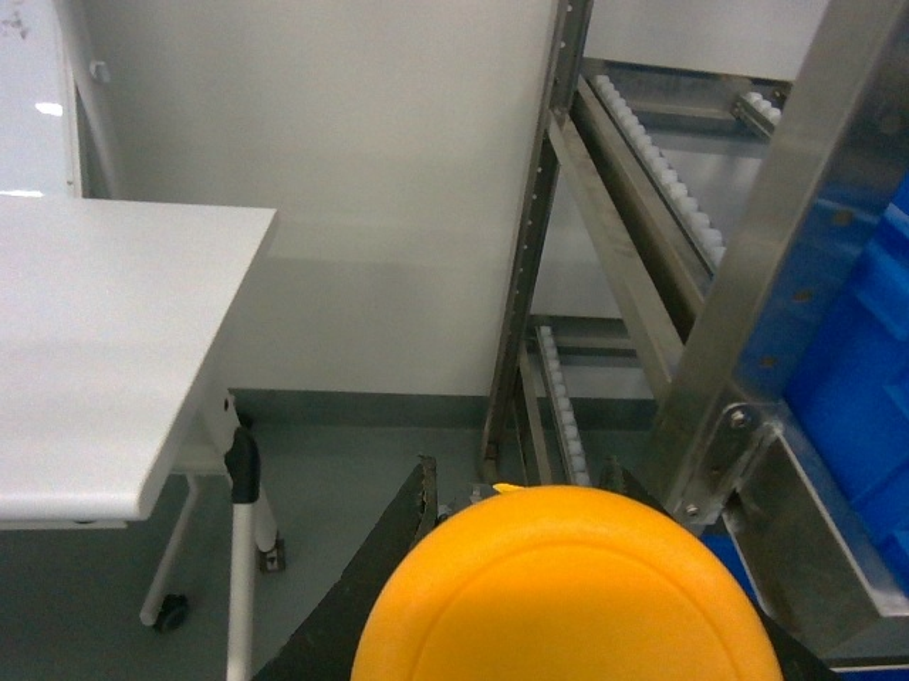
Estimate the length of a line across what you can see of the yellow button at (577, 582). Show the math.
True size ~ 4.2 cm
Endpoints: (387, 582), (736, 582)
Apparent size = 736 - 387 = 349 px
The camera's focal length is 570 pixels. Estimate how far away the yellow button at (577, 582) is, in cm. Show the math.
Depth = focal length * true size / apparent size = 570 * 4.2 / 349 = 6.9 cm
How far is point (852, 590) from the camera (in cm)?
32.7
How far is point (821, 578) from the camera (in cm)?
35.0
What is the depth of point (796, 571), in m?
0.374
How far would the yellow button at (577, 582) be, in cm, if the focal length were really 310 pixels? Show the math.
Depth = focal length * true size / apparent size = 310 * 4.2 / 349 = 3.7 cm
